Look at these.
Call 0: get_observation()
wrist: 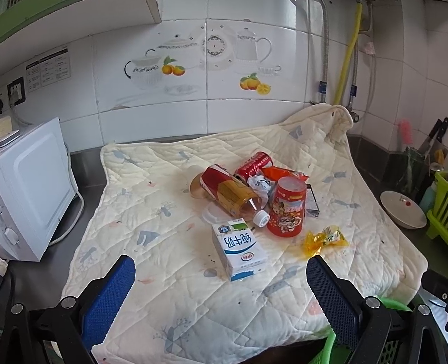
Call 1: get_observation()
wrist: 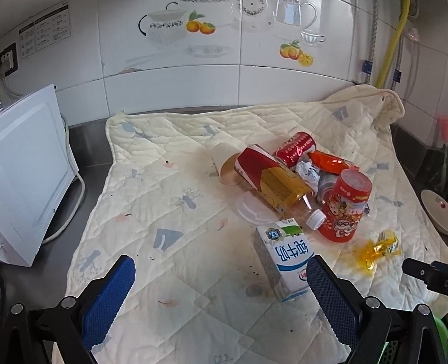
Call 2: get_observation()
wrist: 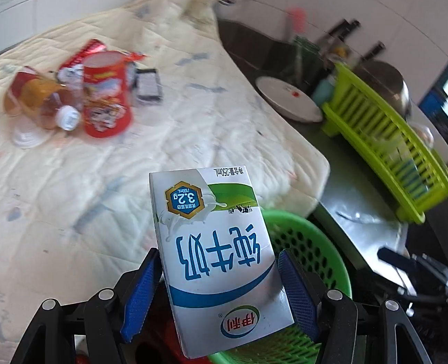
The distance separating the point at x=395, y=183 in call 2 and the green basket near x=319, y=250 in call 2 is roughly 257mm.
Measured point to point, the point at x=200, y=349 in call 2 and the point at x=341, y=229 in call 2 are 318mm apart.
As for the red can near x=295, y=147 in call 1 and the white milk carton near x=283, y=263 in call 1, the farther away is the red can.
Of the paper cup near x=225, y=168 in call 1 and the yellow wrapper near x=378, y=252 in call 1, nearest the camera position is the yellow wrapper.
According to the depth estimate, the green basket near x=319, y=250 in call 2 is 335mm from the camera.
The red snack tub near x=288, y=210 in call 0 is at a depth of 378mm.
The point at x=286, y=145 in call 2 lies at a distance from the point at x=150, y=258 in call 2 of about 338mm.
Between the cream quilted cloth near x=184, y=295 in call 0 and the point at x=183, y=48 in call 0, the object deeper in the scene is the point at x=183, y=48 in call 0.
